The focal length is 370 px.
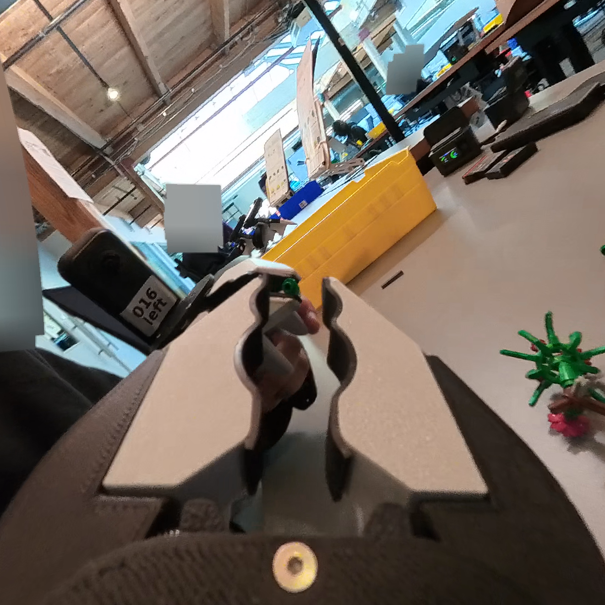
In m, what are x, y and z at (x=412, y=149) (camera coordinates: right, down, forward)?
(0.252, -0.350, 0.867)

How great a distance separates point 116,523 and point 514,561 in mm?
61

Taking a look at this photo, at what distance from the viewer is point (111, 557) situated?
5.1 cm

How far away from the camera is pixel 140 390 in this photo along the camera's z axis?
81mm

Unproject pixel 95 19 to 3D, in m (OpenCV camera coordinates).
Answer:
(-2.164, -2.921, 3.888)

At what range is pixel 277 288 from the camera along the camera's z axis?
177 mm

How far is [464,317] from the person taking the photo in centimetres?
29.5

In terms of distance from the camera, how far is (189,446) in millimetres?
69

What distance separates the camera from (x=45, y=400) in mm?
291

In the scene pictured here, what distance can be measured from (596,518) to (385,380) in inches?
4.67

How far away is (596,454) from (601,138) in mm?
379

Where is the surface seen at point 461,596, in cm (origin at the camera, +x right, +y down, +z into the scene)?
(2.0, 3.8, 4.6)

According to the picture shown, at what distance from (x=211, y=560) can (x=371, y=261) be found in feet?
1.797

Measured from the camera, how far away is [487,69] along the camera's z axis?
2332mm

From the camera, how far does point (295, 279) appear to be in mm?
180

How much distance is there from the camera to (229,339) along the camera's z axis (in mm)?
97
